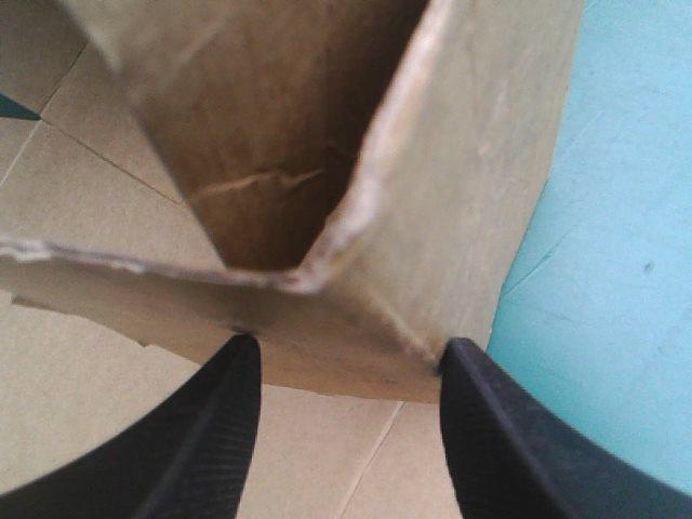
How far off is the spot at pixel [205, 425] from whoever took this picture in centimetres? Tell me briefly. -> In this image, the depth of the spot at pixel [205, 425] is roughly 8.2 centimetres.
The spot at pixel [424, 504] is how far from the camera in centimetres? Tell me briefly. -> From the viewpoint of this photo, the spot at pixel [424, 504] is 21.9 centimetres away.
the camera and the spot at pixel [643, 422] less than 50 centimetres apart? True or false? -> true
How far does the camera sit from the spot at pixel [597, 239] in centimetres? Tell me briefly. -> The camera sees the spot at pixel [597, 239] at a depth of 22.2 centimetres.
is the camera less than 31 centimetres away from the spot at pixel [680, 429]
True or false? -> true
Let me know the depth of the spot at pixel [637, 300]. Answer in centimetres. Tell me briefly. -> The spot at pixel [637, 300] appears at a camera distance of 21.3 centimetres.
